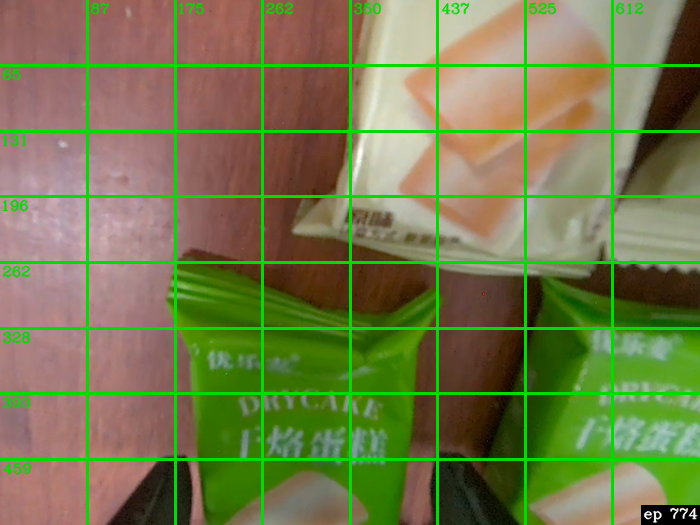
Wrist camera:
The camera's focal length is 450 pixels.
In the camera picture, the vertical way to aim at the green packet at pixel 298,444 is up.
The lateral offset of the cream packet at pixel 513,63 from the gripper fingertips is 25 millimeters to the right.
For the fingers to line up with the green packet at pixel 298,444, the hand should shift 5 millimeters to the left.
